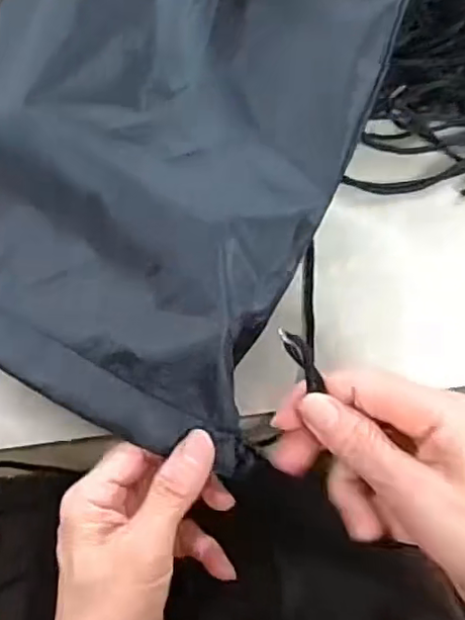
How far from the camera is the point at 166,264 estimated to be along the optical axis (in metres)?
0.309

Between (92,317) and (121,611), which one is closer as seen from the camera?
(121,611)

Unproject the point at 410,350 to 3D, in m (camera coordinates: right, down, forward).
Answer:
(0.106, 0.022, 0.381)

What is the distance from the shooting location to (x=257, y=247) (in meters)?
0.305

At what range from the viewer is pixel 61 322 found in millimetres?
302

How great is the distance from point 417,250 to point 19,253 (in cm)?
24.6

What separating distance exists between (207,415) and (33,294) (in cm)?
11.1

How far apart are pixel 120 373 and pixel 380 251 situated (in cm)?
19.1

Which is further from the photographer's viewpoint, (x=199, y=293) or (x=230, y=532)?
(x=230, y=532)

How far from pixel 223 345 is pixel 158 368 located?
34 mm

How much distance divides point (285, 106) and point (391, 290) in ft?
0.433

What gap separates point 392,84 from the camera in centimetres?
41.5

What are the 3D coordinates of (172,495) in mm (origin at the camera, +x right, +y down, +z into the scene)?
(-28, 82, 278)

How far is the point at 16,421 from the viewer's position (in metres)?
0.347

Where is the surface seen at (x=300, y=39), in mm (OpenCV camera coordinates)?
(41, -165, 355)

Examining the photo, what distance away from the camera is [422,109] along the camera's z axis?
16.21 inches

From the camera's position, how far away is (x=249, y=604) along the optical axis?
1.523 feet

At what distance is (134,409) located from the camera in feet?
0.963

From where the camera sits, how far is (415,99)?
41.2 cm

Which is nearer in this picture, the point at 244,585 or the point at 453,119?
the point at 453,119

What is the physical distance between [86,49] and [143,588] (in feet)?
0.954

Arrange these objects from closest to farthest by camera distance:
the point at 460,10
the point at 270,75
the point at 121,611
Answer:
the point at 121,611 → the point at 270,75 → the point at 460,10

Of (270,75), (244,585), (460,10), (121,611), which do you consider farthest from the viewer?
(244,585)
